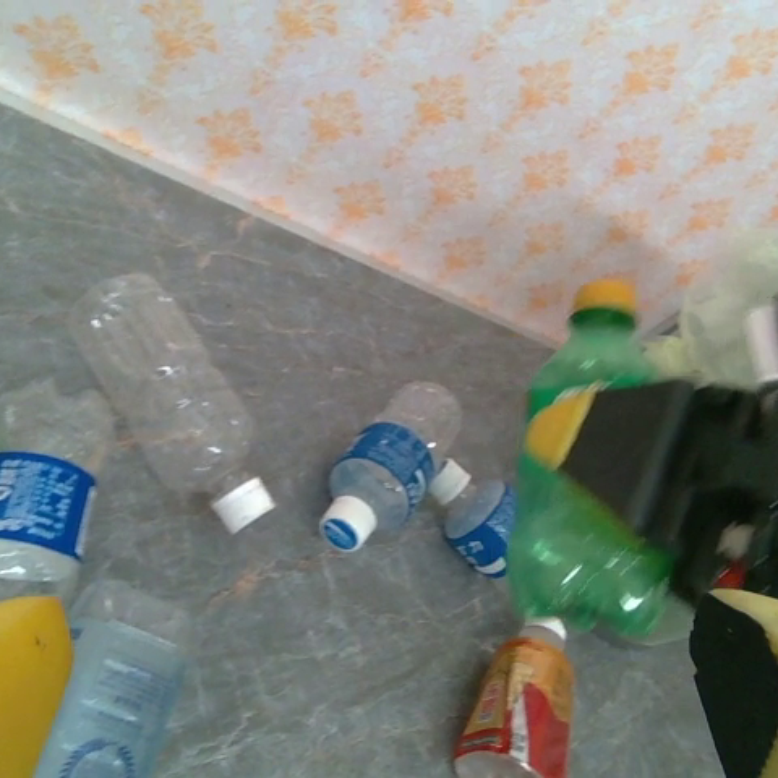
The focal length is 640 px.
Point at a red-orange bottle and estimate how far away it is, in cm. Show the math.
Pixel: (514, 713)
Edges: (477, 697), (572, 697)
Span in the image = 572 - 477 = 95 px
Physical span ≈ 6.2 cm
Depth = focal length × physical span / span in the image = 640 × 6.2 / 95 = 41.8 cm
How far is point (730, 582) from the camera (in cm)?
21.0
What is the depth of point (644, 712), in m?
0.536
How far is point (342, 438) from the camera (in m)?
0.496
